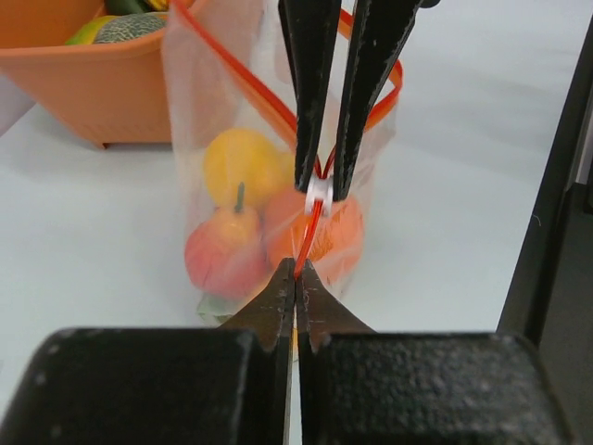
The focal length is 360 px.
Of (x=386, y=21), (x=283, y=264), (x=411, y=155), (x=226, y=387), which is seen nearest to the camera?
(x=226, y=387)

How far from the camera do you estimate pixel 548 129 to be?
1.330 feet

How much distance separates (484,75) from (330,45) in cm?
44.4

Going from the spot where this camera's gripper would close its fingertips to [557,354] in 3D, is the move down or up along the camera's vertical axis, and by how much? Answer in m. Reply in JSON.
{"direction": "down", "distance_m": 0.088}

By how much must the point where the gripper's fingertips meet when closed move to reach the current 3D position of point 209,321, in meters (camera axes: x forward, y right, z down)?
(0.200, -0.085, 0.075)

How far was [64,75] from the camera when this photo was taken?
354 millimetres

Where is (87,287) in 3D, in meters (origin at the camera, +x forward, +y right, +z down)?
(0.388, -0.229, 0.067)

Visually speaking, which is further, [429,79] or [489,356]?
[429,79]

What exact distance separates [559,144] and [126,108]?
47.8 cm

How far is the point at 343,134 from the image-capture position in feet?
0.377

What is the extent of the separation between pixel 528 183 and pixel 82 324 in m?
0.486

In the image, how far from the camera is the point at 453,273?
1.123 ft

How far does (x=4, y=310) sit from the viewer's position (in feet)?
1.273

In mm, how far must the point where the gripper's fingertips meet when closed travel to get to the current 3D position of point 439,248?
250

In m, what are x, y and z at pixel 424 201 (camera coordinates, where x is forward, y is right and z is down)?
(0.383, 0.133, -0.025)

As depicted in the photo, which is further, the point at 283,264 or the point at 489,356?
the point at 283,264

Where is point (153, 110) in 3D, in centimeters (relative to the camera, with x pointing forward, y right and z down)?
(39.7, -16.2, -12.6)

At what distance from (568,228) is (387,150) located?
19.6cm

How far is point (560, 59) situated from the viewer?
1.482ft

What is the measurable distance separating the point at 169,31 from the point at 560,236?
414mm

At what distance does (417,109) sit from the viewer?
0.444 m

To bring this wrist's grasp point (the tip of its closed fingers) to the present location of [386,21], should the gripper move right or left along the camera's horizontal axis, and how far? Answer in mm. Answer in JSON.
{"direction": "right", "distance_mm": 25}

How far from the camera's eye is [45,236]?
42.9cm

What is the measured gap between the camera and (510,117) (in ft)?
1.380

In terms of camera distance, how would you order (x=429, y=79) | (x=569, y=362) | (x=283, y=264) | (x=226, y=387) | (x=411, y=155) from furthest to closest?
(x=429, y=79)
(x=411, y=155)
(x=569, y=362)
(x=283, y=264)
(x=226, y=387)

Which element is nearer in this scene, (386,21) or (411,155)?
(386,21)

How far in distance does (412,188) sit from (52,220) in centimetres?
43.0
